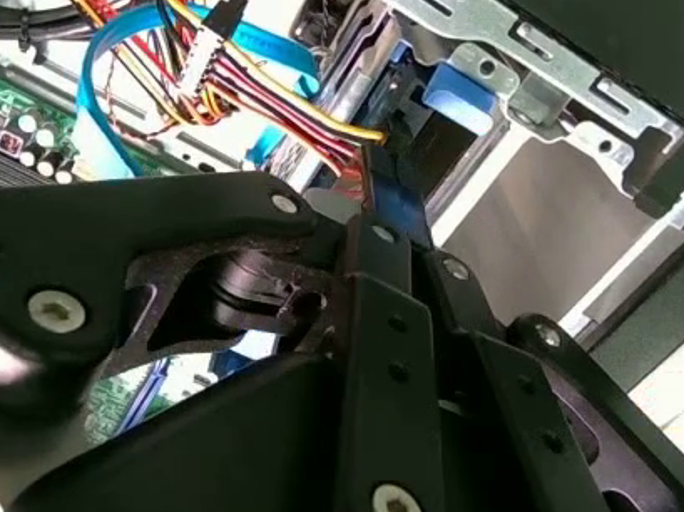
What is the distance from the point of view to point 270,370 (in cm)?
8.5

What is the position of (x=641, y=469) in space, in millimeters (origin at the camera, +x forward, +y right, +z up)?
(102, 46, -33)

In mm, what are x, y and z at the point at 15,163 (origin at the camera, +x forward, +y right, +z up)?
(307, -154, 44)

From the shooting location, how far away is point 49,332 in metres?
0.068

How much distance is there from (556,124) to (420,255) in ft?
0.189

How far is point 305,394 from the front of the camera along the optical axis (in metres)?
0.085

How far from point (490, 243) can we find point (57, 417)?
0.237 meters

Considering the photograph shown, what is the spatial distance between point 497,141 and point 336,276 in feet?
0.246

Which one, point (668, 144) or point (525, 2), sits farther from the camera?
point (668, 144)

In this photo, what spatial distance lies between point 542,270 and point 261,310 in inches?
5.96

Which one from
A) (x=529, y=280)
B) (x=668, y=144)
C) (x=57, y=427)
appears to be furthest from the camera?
(x=529, y=280)

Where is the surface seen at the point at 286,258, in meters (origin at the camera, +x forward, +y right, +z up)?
(0.111, -0.009, 0.000)

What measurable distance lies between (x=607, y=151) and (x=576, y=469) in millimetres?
98

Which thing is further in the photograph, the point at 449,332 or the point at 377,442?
the point at 449,332

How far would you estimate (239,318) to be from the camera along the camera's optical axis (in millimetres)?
111

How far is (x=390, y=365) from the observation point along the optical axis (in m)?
0.086

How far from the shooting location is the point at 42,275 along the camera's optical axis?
7.3 cm

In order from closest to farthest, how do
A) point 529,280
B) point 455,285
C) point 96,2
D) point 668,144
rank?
point 455,285 < point 668,144 < point 96,2 < point 529,280

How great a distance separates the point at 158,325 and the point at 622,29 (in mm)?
105

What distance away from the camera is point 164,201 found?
9.7cm

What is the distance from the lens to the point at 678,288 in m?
0.162

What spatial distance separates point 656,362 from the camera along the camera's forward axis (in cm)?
17.4

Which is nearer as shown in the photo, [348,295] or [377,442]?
[377,442]
